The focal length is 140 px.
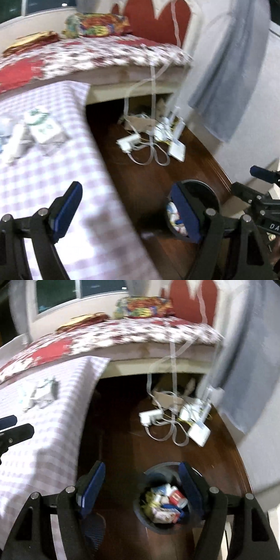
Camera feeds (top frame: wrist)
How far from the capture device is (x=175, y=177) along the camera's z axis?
77.5 cm

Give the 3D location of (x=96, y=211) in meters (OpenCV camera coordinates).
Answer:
(-0.064, 0.106, 0.181)

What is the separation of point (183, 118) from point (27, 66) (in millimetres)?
1006

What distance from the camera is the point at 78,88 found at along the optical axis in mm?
486

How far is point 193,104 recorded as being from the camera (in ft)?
2.24

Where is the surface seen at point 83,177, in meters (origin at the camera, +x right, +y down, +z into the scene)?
(-0.094, 0.063, 0.213)

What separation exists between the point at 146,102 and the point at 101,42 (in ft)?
1.85

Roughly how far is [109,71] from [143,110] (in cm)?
52.6

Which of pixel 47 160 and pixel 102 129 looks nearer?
pixel 47 160

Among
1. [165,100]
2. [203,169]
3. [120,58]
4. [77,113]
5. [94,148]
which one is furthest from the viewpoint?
[165,100]

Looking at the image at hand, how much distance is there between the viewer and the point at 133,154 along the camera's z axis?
82.1 centimetres

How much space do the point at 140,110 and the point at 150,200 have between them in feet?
2.17

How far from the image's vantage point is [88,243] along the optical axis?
145mm

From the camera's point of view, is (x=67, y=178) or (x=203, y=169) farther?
(x=203, y=169)

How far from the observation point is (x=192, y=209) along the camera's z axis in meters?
0.08

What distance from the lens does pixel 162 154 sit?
87.2cm

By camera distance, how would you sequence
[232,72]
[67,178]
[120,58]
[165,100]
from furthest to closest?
1. [165,100]
2. [120,58]
3. [232,72]
4. [67,178]

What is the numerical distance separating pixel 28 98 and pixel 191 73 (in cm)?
90.0

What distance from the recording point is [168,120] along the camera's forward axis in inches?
42.12

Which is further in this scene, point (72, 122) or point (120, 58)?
point (120, 58)

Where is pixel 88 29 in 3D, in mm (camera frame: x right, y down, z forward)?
(-430, -1021, 906)

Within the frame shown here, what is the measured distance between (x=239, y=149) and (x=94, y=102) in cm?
84.2

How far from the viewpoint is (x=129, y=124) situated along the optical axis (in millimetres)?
864
